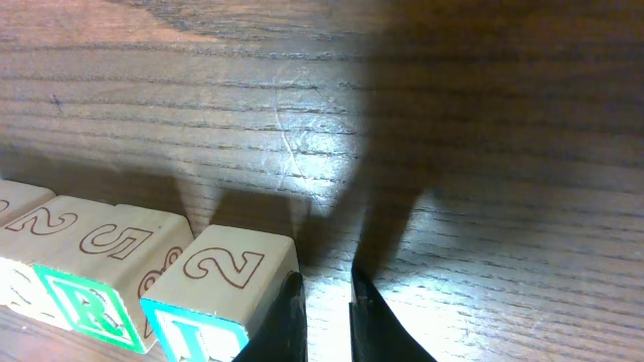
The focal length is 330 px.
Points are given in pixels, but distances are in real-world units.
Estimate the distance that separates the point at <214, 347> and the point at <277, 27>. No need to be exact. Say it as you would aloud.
eight centimetres

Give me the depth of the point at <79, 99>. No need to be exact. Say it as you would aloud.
nine centimetres

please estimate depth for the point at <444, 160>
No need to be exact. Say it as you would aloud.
seven centimetres

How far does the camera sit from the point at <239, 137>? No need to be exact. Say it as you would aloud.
eight centimetres

